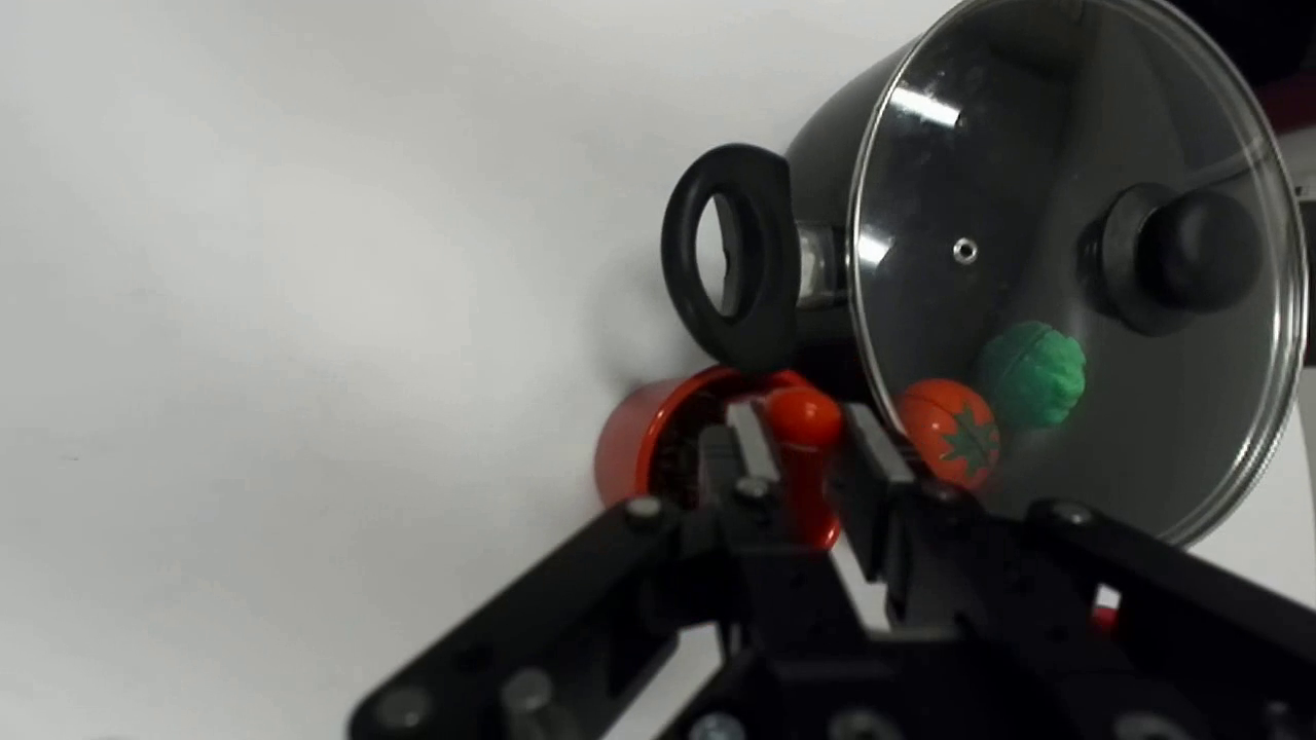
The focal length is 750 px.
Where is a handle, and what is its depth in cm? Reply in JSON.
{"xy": [737, 176], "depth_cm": 25.9}
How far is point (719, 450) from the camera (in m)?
0.15
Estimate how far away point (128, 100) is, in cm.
29.4
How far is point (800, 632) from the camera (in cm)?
8.9
